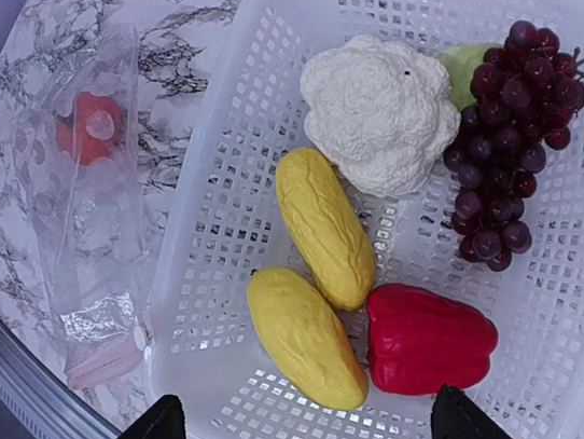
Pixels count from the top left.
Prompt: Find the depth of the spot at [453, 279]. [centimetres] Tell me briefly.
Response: The range from the camera to the spot at [453, 279] is 26.6 centimetres.

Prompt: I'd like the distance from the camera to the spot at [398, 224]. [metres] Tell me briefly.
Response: The z-distance from the camera to the spot at [398, 224] is 0.279 metres.

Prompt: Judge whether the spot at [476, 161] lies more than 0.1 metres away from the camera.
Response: Yes.

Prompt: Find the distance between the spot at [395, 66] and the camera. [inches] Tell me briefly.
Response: The spot at [395, 66] is at a depth of 8.5 inches.

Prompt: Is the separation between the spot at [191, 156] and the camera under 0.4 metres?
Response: Yes.

